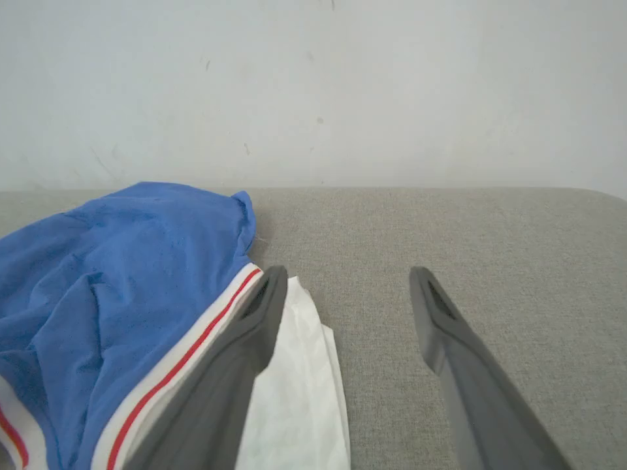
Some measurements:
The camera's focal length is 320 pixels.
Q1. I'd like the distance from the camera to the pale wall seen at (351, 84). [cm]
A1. 46.2

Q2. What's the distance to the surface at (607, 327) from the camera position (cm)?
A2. 22.9

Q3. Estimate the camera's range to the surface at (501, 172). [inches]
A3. 20.6

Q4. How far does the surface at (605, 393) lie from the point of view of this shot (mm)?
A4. 191

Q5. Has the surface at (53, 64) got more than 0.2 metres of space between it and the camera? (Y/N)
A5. Y

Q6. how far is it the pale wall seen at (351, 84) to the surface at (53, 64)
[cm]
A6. 43.6

